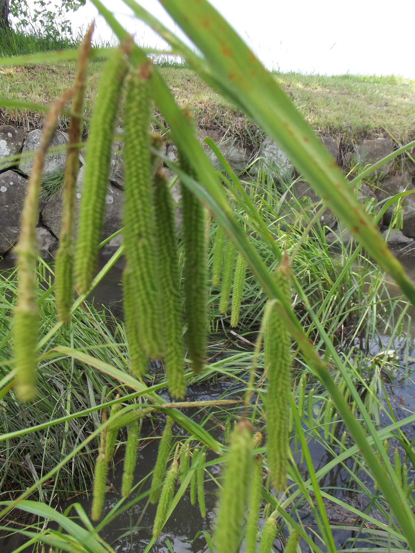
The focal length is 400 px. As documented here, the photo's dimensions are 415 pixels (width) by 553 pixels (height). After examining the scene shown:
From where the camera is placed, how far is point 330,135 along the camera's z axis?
13.6ft

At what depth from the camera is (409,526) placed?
21.5 inches

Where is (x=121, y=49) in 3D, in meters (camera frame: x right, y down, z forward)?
(-0.07, -0.19, 0.33)

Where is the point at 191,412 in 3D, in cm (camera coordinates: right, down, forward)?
(-8, 69, 202)

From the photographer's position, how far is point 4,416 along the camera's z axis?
59.4 inches

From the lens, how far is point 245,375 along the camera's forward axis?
2279 mm

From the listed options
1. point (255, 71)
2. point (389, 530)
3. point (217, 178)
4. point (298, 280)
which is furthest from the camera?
point (298, 280)

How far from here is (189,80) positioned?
15.3 feet

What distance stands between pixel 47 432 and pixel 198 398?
30.8 inches

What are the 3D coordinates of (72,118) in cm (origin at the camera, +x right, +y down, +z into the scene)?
(-13, -15, 38)

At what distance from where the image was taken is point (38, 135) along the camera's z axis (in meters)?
3.65

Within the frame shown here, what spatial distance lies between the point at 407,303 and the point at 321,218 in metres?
1.75

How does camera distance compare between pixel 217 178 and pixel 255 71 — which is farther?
pixel 217 178

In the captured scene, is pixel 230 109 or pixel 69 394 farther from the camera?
pixel 230 109

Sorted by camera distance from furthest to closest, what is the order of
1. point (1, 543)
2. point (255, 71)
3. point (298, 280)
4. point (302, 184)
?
point (302, 184) → point (298, 280) → point (1, 543) → point (255, 71)

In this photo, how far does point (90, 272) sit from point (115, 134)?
13 cm

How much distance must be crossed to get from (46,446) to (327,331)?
5.36 feet

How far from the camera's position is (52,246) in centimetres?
373

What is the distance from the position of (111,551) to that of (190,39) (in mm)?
948

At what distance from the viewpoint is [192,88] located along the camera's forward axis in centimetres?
439

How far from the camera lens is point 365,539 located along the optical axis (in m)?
1.09

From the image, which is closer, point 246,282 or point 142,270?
point 142,270

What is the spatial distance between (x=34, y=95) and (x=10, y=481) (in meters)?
3.48
